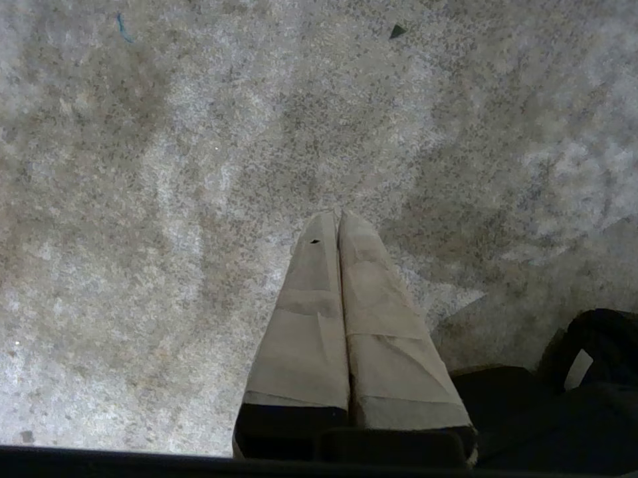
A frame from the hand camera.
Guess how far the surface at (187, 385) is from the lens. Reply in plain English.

0.521 m.

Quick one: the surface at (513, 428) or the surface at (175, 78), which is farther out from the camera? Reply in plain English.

The surface at (175, 78), I'd say.

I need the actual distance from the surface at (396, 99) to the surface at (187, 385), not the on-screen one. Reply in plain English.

Just about 0.406 m.

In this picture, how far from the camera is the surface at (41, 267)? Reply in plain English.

It's roughly 0.467 m from the lens.

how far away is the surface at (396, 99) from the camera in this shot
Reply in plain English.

About 0.414 m from the camera.

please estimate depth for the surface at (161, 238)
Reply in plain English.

Its depth is about 0.457 m.

